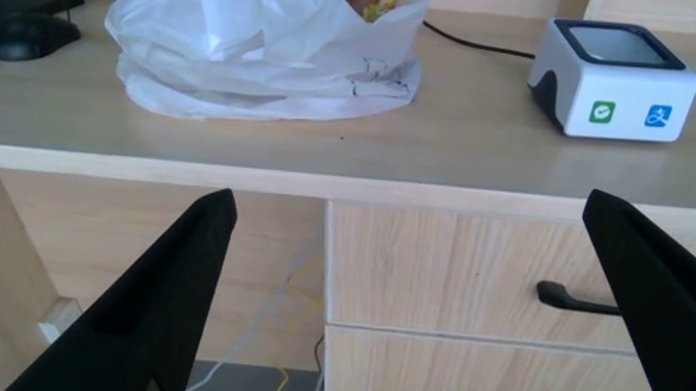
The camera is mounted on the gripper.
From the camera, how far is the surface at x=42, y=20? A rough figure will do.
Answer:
Maybe 19 in.
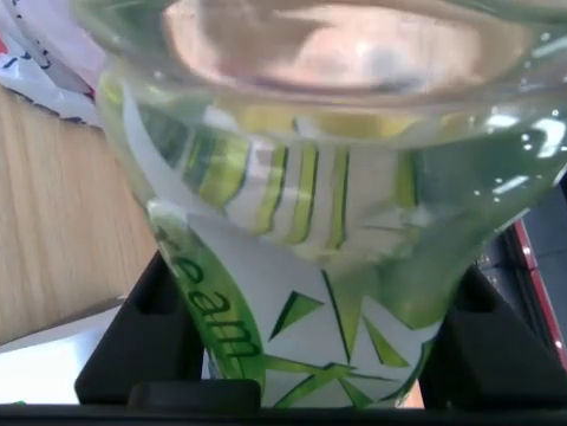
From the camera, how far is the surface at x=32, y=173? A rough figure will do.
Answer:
Maybe 8 in.
